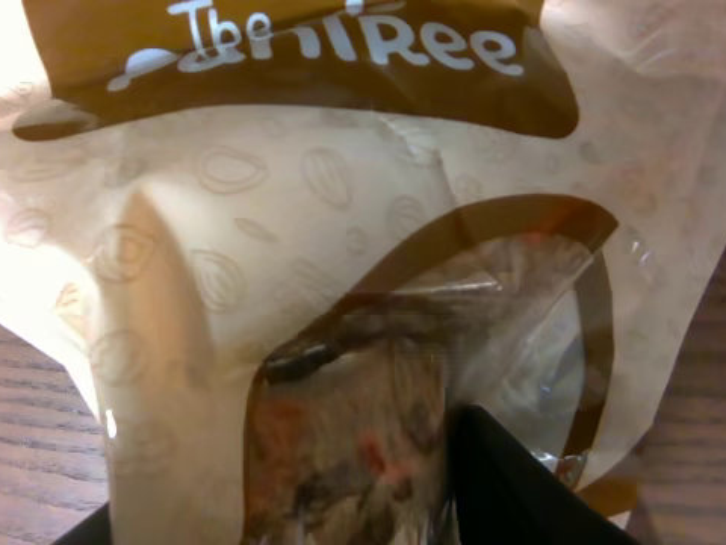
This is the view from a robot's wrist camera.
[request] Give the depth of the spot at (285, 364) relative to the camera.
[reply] 68 mm.
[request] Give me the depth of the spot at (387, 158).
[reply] 78 mm.
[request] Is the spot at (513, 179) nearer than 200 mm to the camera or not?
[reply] Yes.
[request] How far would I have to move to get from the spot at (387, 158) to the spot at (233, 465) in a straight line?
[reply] 50 mm.
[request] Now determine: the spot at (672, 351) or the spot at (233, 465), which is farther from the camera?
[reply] The spot at (672, 351).
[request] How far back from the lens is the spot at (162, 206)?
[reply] 68 mm.
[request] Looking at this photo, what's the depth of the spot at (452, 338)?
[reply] 81 mm.
